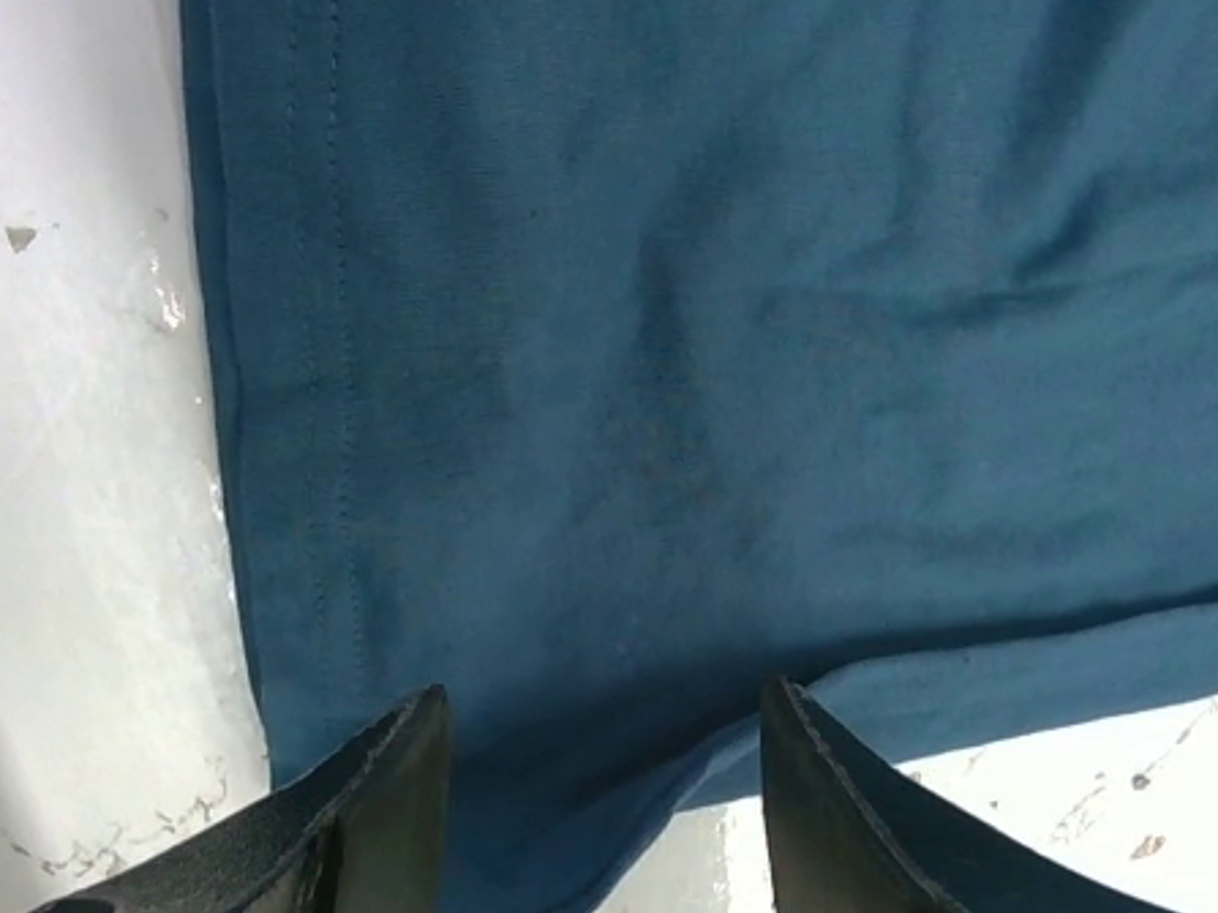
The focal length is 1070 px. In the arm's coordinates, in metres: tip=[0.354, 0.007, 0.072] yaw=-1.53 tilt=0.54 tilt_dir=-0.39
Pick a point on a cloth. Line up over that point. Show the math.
Cloth: at (933, 314)
Going straight down, the gripper lands at: (527, 553)
Gap right in the image ≈ 0.080 m
Gap up in the image ≈ 0.042 m
Image right, in the arm's axes = (cos(yaw), sin(yaw)) = (cos(-1.53), sin(-1.53)) = (0.041, -0.999)
Image up, in the arm's axes = (-sin(yaw), cos(yaw)) = (0.999, 0.041)
Move = gap right × image right + gap up × image up = 0.080 × (0.041, -0.999) + 0.042 × (0.999, 0.041) = (0.045, -0.078) m
Target = tip + move = (0.354, 0.007) + (0.045, -0.078) = (0.399, -0.071) m
Distance to move = √(0.045² + (-0.078)²) = 0.090 m
Already lined up (within 0.02 m)? 0.090 ≥ 0.02, so no
